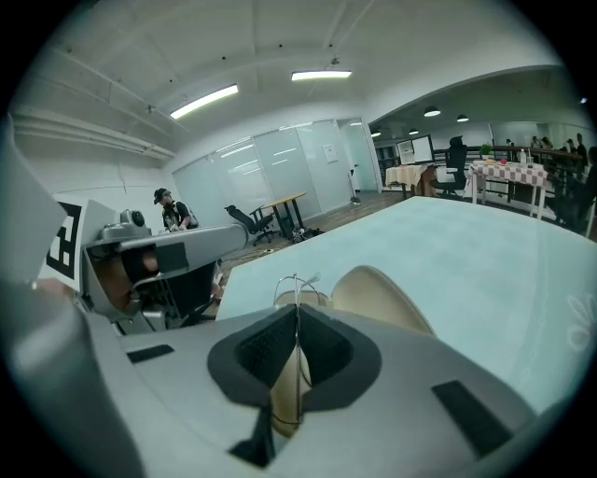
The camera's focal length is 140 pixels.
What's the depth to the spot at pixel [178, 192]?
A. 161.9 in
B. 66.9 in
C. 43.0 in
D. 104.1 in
D
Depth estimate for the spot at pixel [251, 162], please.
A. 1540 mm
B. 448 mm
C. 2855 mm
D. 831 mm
C
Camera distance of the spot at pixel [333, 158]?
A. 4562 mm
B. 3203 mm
B
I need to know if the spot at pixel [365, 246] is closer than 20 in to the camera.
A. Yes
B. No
A
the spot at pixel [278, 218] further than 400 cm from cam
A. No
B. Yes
A
